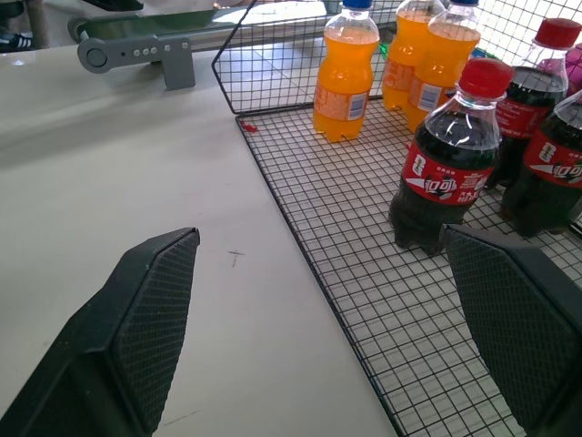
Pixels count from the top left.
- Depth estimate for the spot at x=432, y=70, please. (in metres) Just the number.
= 0.422
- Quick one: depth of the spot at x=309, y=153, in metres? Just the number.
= 0.425
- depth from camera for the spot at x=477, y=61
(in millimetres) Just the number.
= 249
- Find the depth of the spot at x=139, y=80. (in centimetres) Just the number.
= 52.9
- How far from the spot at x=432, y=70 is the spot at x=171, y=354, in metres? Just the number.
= 0.447
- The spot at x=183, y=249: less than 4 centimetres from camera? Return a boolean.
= False
